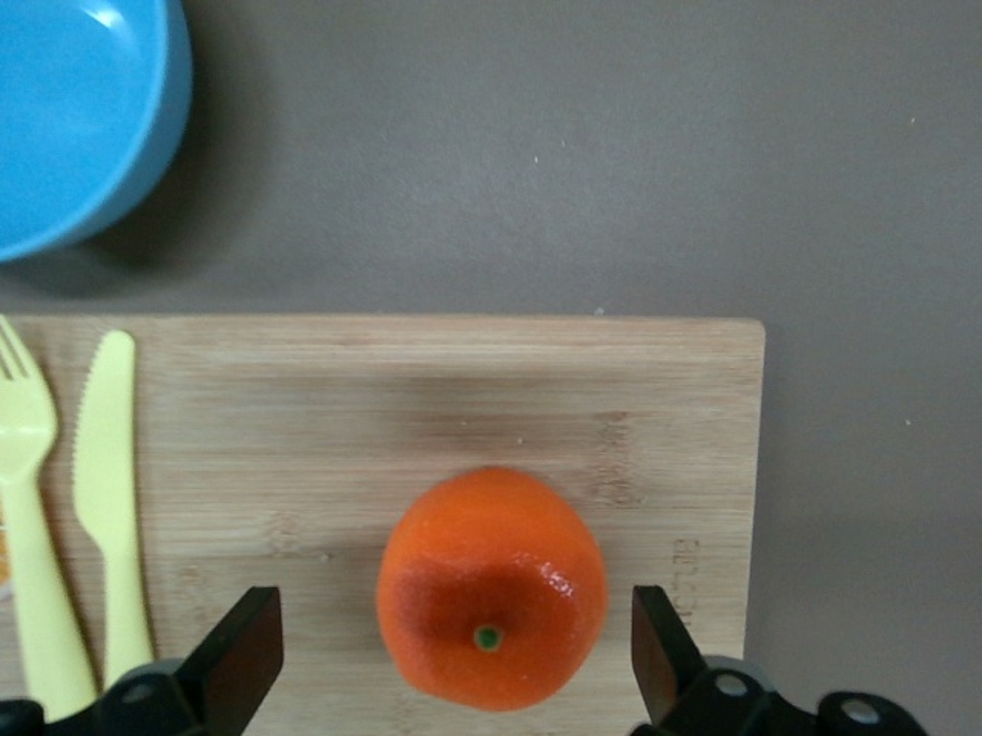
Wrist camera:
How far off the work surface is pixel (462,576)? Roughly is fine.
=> About 0.07 m.
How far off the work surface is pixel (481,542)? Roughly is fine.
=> About 0.06 m.
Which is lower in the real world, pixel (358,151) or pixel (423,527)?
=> Pixel (358,151).
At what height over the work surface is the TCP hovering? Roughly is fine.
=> About 0.07 m.
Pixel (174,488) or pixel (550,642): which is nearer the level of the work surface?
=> Pixel (174,488).
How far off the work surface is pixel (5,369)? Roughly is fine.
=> About 0.02 m.
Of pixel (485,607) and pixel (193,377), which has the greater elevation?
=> Pixel (485,607).
